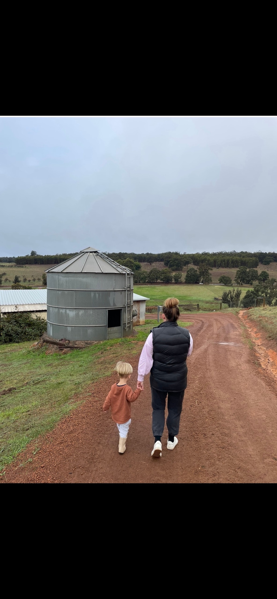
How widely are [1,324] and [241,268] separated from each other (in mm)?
56479

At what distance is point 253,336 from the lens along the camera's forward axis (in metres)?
14.2

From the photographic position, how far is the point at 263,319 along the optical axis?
722 inches

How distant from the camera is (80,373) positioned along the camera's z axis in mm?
9438

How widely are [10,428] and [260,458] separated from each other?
4.49 meters

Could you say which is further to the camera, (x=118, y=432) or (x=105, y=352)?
(x=105, y=352)

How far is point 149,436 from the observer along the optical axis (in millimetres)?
4223

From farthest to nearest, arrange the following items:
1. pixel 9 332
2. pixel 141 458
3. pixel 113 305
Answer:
pixel 9 332
pixel 113 305
pixel 141 458

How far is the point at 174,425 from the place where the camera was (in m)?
3.62

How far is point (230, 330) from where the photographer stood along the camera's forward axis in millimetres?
16219

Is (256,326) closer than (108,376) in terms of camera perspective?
No

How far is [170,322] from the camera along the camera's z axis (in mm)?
3395

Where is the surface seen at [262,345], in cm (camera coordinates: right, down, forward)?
(506, 189, 1173)

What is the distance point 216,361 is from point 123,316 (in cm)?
766

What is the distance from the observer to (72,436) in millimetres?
4328

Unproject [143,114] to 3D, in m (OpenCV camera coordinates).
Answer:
(0.07, -2.46, 3.82)

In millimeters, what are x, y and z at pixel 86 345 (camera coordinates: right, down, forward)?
(-2572, 2274, 14383)

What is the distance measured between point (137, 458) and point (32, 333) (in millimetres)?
20868

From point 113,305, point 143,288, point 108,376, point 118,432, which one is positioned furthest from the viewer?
point 143,288

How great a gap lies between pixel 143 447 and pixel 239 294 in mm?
44074

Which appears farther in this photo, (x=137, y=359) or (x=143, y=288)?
(x=143, y=288)

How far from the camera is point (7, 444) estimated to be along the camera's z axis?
4.66 m

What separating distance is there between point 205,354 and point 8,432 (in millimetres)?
6333
